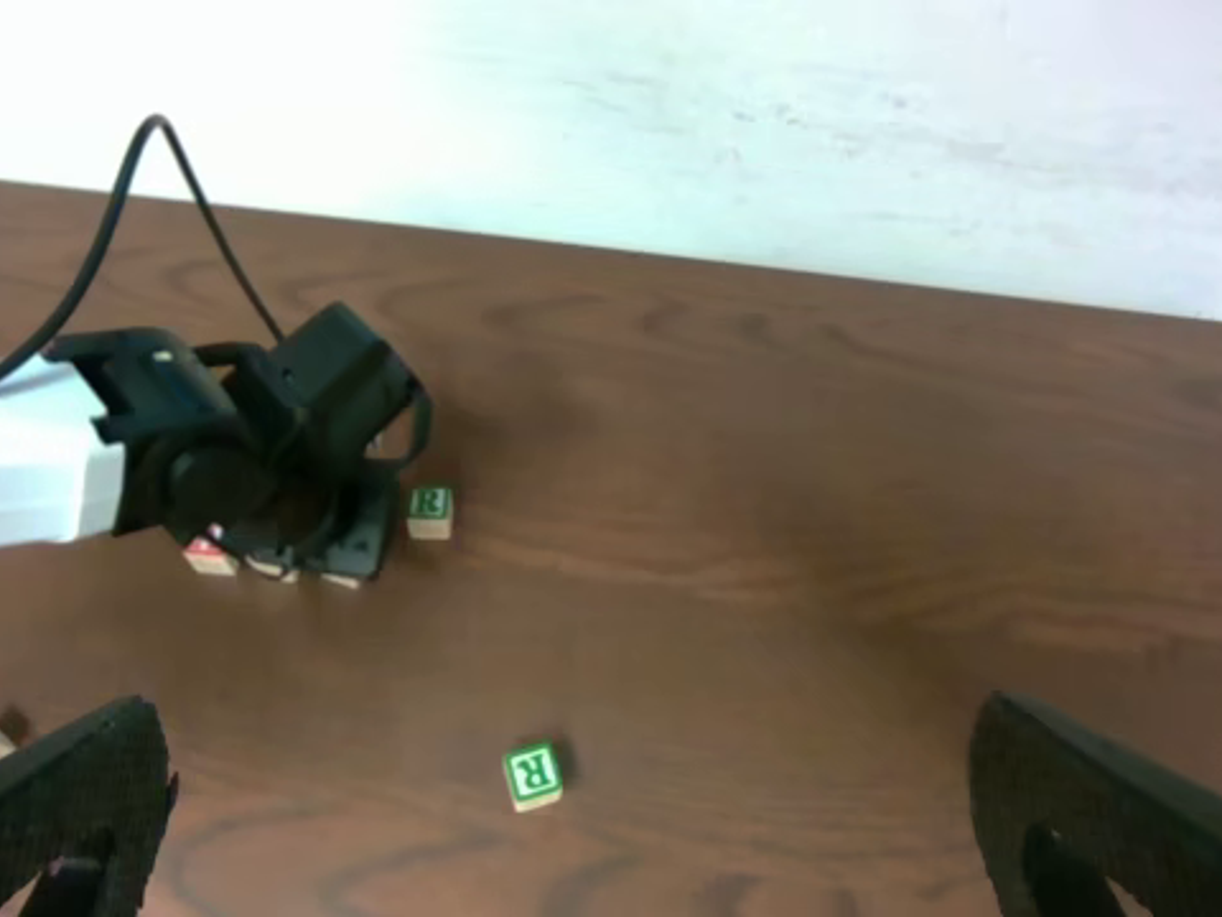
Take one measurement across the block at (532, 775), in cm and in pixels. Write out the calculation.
True size ≈ 3.5 cm
Edges: (526, 746), (540, 806)
Apparent size = √((540 − 526)² + (806 − 746)²) = 62 px
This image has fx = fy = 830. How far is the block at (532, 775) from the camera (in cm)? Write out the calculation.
Depth = focal length × true size ÷ apparent size = 830 × 3.5 ÷ 62 = 46.9 cm
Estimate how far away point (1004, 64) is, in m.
0.619
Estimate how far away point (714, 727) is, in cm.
54.9
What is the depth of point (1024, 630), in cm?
59.3
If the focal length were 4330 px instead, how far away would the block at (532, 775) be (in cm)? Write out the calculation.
Depth = focal length × true size ÷ apparent size = 4330 × 3.5 ÷ 62 = 244.4 cm
